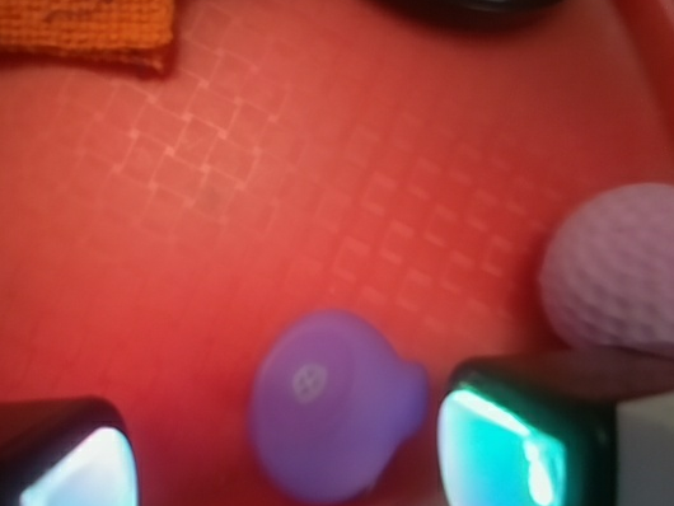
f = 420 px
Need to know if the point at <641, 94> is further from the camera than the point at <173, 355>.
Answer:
Yes
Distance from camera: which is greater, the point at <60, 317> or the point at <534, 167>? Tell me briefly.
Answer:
It's the point at <534, 167>.
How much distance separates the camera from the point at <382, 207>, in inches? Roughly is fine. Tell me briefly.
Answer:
Approximately 4 inches.
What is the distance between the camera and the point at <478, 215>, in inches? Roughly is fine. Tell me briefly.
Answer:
Somewhere near 4 inches.
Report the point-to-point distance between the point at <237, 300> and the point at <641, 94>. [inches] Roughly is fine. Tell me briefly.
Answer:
~5 inches
